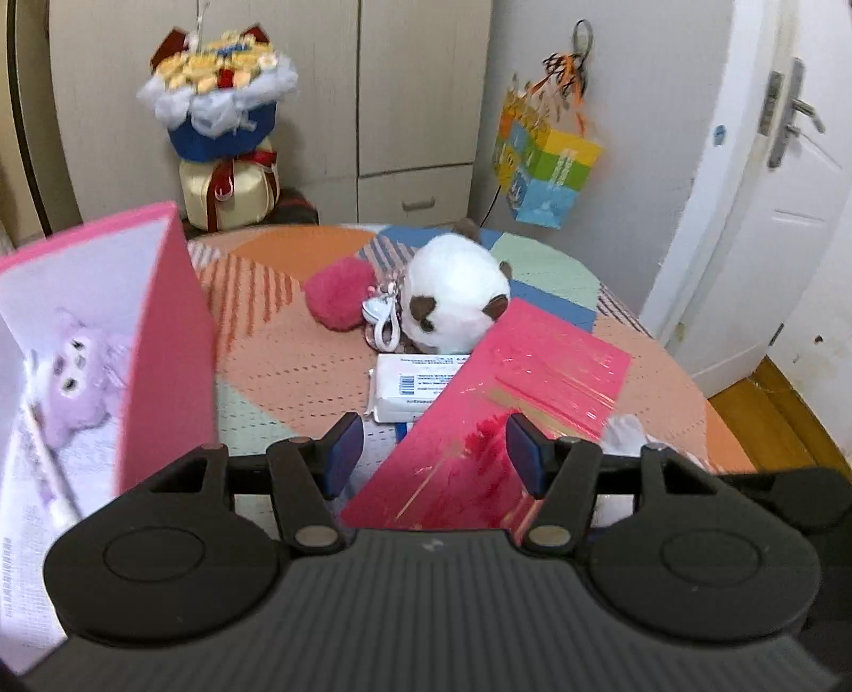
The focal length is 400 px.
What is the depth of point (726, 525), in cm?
5.1
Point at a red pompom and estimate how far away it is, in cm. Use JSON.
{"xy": [335, 291], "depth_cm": 28.6}
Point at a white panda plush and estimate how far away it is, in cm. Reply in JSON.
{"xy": [453, 294], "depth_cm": 22.9}
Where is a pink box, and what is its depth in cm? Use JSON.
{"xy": [122, 272], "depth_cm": 21.9}
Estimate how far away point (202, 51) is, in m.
0.444
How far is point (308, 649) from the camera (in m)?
0.036
